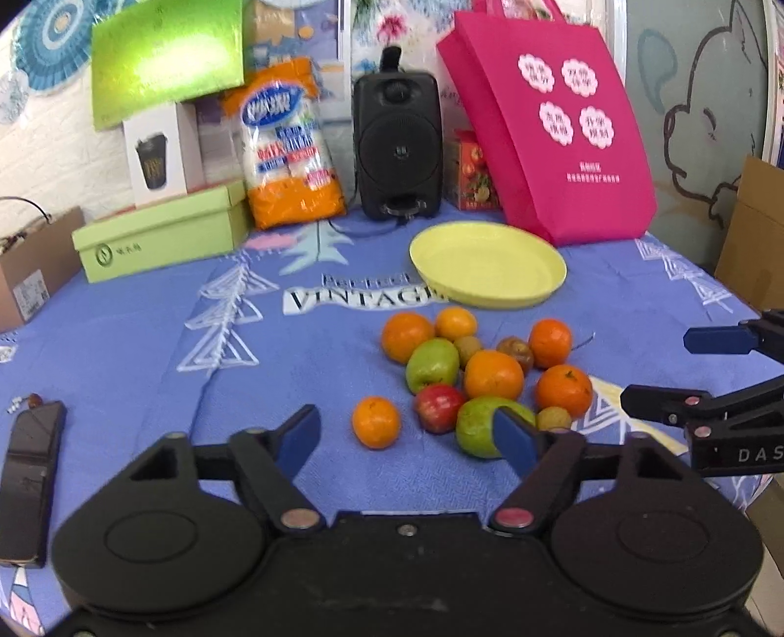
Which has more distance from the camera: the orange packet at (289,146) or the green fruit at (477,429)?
The orange packet.
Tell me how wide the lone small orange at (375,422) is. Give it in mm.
31 millimetres.
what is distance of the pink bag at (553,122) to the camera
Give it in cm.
46.3 centimetres.
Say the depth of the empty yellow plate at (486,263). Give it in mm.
434 millimetres.
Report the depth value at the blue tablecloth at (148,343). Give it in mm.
306 millimetres.
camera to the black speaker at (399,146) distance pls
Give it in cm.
48.2 centimetres.
